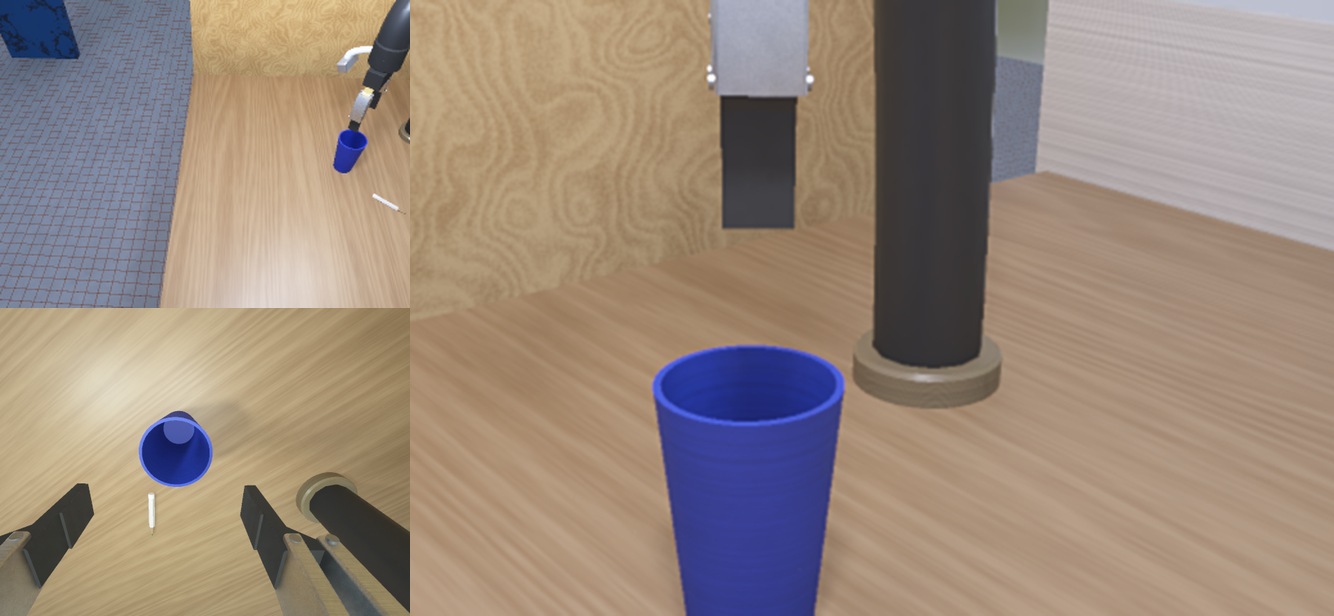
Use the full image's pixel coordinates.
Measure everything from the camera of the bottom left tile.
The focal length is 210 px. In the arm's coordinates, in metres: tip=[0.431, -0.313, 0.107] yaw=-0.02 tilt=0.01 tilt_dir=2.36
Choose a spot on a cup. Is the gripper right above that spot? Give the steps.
Cup: at (176, 450)
Where the gripper would land: (177, 430)
Gap right in the picture ≈ -0.001 m
Gap up in the picture ≈ -0.023 m
Picture right, in the arm's axes = (cos(yaw), sin(yaw)) = (cos(-0.02), sin(-0.02)) = (1.000, -0.020)
Picture up, in the arm's axes = (-sin(yaw), cos(yaw)) = (0.020, 1.000)
Move = gap right · picture right + gap up · picture up = -0.001 · (1.000, -0.020) + (-0.023) · (0.020, 1.000) = (-0.001, -0.023) m
Goal = tip + move = (0.431, -0.313) + (-0.001, -0.023) = (0.430, -0.336) m
Length of the move = √((-0.001)² + (-0.023)²) = 0.023 m
Lined up (within 0.02 m)? 0.023 ≥ 0.02, so no
